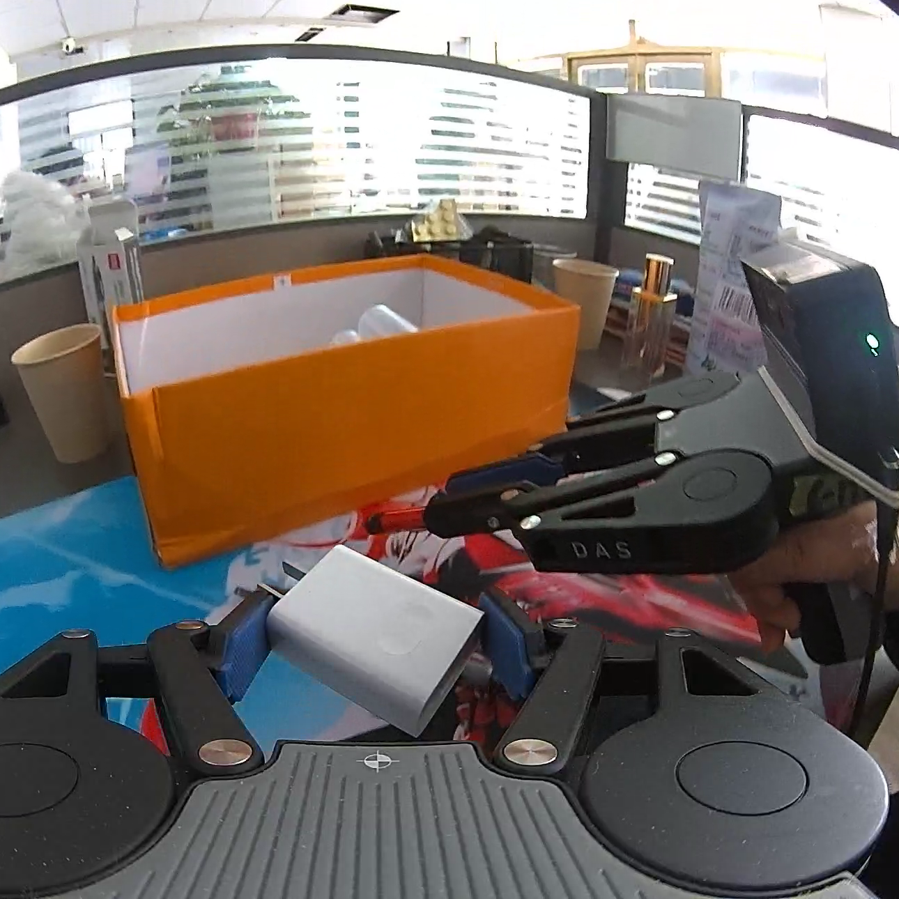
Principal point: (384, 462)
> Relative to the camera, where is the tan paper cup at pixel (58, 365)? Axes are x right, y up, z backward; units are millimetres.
(-227, 76, -311)
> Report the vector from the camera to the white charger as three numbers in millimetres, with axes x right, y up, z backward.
(-2, -40, -126)
